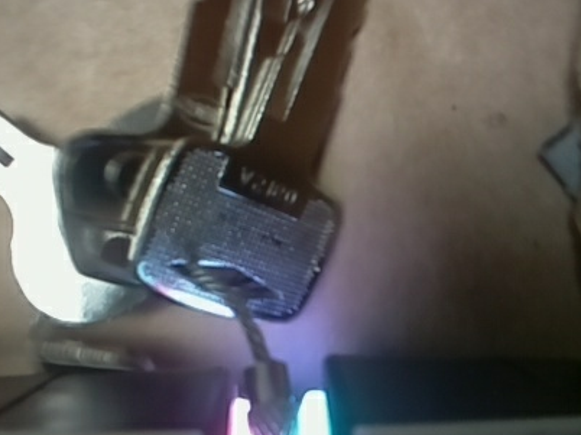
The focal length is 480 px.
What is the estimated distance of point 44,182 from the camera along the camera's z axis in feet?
0.207

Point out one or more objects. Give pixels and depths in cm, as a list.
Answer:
- silver keys [197,218]: 6.0 cm

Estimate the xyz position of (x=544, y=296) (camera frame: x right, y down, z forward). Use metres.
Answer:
(0.034, 0.010, 0.063)

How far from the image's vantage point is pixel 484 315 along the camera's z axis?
0.064 metres

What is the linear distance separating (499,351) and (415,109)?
1.36 inches

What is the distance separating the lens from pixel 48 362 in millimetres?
67

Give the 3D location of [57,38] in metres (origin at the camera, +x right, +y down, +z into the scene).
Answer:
(-0.031, -0.024, 0.061)

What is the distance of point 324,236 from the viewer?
62 mm

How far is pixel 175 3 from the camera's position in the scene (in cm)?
6.0

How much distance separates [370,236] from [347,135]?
0.013m

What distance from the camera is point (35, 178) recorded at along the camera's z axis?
6.3cm

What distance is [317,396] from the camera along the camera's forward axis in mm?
66

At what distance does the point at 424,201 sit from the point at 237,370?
3.4 centimetres

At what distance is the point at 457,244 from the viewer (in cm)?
6.3
